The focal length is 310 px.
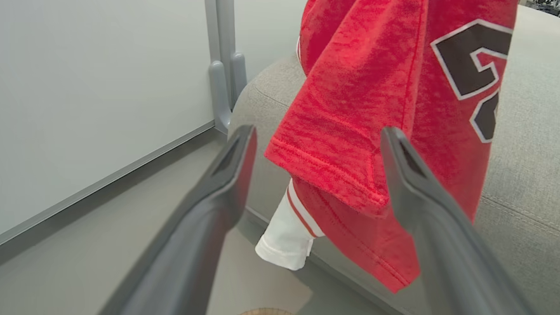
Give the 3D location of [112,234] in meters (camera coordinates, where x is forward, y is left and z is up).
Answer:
(0.651, 0.326, -0.149)

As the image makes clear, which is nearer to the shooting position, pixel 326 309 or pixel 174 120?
pixel 326 309

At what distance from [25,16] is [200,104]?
0.38m

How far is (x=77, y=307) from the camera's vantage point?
1.794 ft

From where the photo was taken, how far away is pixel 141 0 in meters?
0.53

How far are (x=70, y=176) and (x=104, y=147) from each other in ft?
0.25

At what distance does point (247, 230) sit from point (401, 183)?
60.1cm

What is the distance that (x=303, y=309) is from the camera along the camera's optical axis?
54.9 cm

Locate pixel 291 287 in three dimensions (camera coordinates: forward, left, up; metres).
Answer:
(0.578, -0.022, -0.229)

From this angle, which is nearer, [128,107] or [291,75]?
[291,75]

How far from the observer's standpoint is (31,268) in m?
0.59

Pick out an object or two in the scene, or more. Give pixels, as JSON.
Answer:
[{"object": "white striped cuff", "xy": [287, 225]}]

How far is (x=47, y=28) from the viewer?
454 mm

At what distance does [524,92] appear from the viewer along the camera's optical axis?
16.41 inches

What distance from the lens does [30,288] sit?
56.5 cm

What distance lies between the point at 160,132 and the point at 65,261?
0.968 feet

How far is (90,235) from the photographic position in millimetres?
648

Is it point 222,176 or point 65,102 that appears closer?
point 222,176
